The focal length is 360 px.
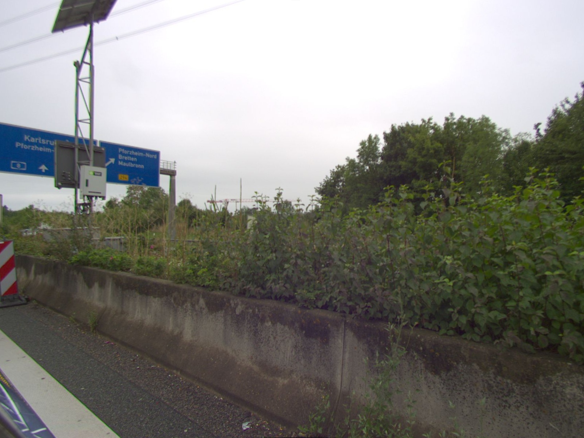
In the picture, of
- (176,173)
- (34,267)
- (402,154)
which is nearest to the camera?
(34,267)

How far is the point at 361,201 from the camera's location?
34.7 metres

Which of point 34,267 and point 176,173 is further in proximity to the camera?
point 176,173

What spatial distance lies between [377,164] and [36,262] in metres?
33.2

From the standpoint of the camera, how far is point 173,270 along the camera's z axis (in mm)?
5524

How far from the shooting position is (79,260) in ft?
19.6

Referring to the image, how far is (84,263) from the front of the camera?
5982mm

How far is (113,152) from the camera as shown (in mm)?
39299

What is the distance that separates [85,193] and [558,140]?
28473 mm

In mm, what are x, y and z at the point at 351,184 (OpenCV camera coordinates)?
(5921, -3300, 35856)

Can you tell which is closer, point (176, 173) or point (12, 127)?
point (12, 127)

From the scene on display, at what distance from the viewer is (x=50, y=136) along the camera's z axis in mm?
35036

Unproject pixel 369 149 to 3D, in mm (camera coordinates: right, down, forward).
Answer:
(7607, -6558, 35192)

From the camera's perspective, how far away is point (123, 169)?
40153mm

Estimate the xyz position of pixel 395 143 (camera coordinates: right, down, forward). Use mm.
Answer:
(9953, -7001, 34645)

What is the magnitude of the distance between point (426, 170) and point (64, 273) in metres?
29.5

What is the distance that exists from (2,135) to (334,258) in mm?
39392

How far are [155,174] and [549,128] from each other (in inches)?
1539

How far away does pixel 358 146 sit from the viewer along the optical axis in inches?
1460

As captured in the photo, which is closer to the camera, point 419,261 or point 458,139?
point 419,261

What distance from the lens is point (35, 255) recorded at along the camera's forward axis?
7.97 metres

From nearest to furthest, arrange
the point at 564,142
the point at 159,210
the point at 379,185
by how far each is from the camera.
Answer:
the point at 564,142 < the point at 379,185 < the point at 159,210

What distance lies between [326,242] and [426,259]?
895 millimetres
